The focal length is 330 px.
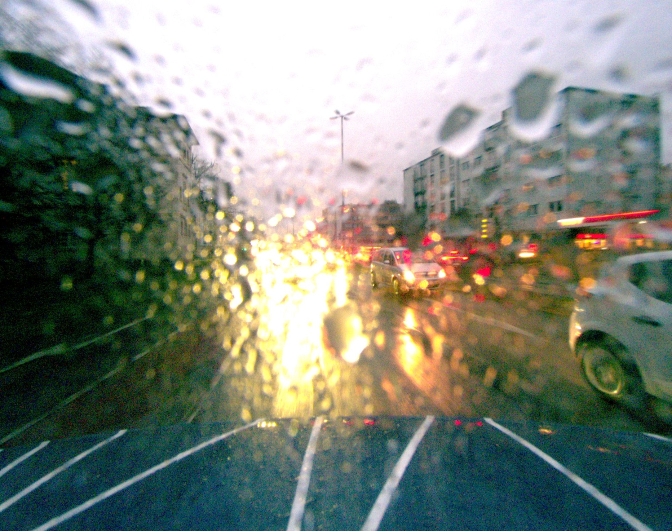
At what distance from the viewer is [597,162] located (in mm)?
36282

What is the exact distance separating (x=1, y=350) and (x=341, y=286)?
25984 millimetres

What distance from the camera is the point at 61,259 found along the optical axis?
831 inches

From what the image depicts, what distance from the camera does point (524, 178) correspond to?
1615 inches

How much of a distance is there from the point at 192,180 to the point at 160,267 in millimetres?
10244

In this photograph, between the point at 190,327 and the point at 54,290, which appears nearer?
the point at 190,327

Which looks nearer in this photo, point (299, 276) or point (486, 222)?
point (299, 276)

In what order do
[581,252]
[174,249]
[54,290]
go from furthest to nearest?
[581,252] > [174,249] > [54,290]

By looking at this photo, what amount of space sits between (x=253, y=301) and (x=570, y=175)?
3834cm

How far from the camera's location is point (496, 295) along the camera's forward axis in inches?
390

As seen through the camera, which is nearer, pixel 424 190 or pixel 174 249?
pixel 174 249

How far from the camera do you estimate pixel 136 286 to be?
15977 millimetres

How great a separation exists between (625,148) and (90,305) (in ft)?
165

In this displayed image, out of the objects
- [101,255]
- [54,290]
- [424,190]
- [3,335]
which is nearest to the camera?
[3,335]

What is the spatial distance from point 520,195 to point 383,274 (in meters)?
37.3

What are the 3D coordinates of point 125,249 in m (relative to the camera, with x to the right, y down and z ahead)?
(-16.53, -1.22, 24.86)

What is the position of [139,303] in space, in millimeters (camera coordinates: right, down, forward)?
(-6917, 1313, 11272)

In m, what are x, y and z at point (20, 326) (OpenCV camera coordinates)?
(-7.44, 1.42, 7.43)

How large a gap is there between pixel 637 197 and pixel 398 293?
42062 millimetres

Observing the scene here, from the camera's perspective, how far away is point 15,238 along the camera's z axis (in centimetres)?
1708

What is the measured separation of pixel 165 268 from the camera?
26514mm

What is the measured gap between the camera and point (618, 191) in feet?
122

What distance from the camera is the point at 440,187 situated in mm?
57731
